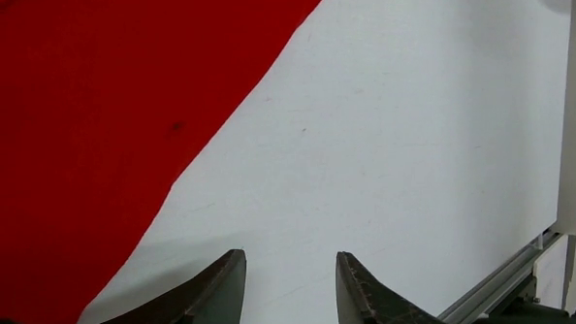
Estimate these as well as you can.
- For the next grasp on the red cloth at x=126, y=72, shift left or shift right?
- left
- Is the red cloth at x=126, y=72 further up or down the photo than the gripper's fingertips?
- up
